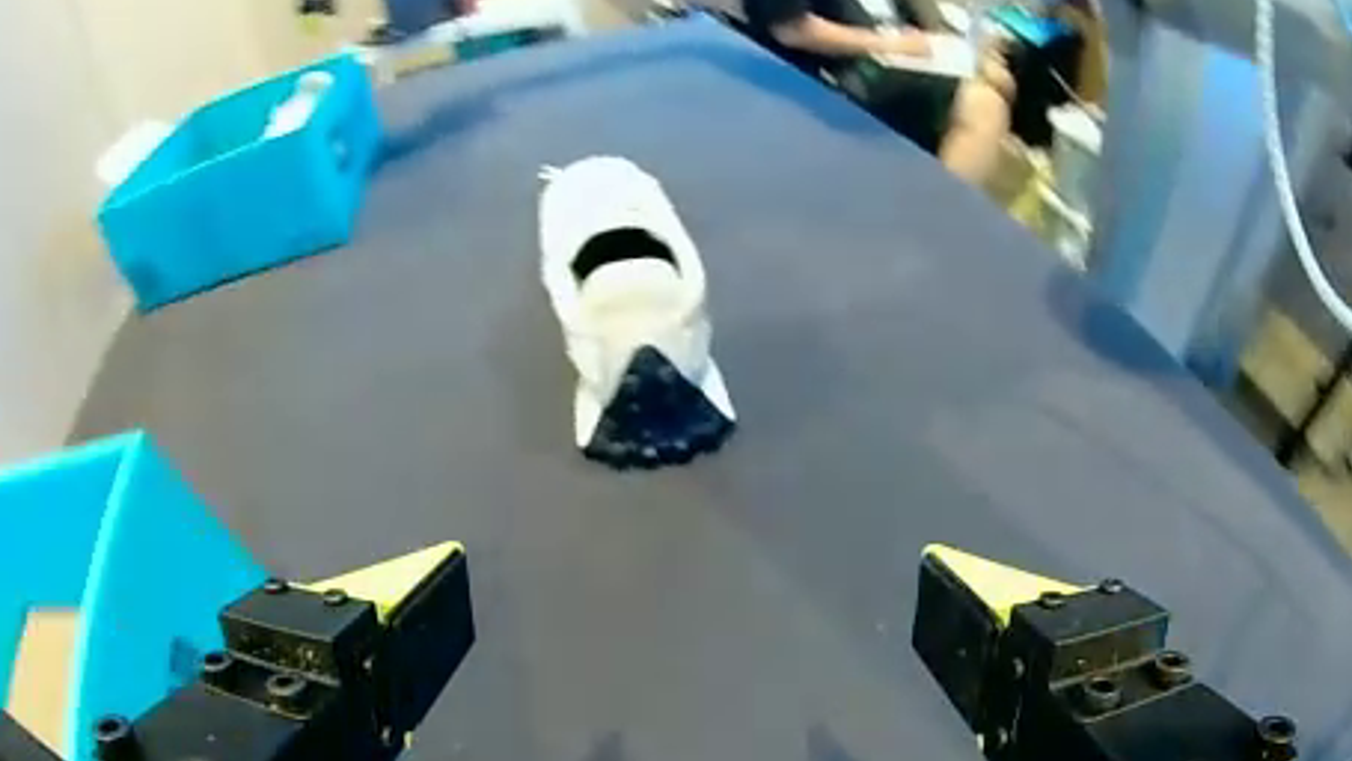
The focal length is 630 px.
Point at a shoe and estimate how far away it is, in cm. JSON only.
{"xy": [631, 319], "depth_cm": 31.5}
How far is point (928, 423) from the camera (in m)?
0.37
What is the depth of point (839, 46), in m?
1.44
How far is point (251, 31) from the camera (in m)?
2.08
